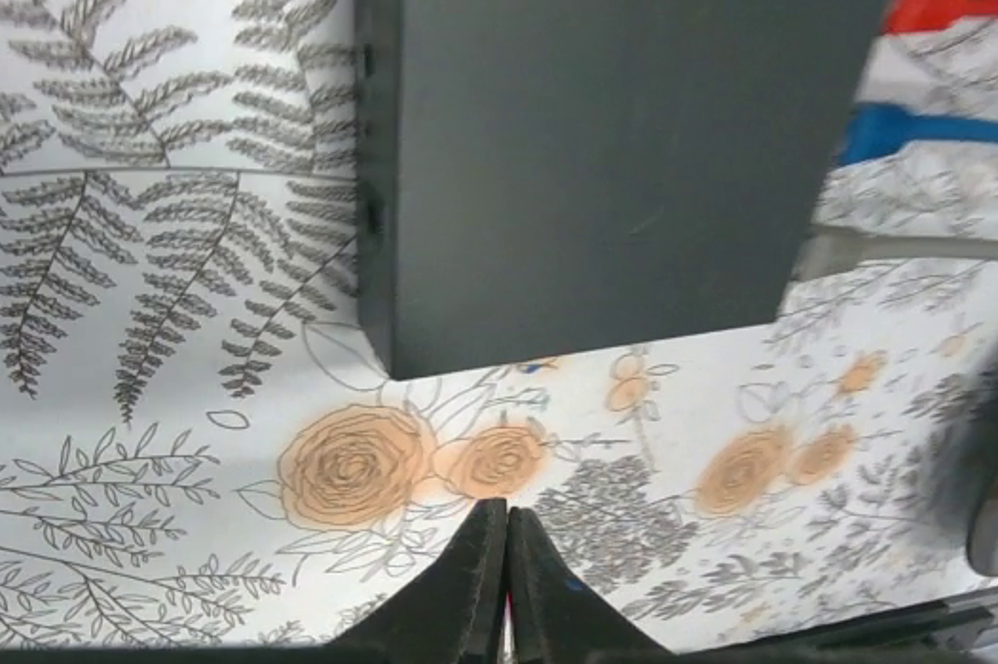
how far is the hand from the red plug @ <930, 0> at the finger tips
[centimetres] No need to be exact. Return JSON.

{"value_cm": 15}

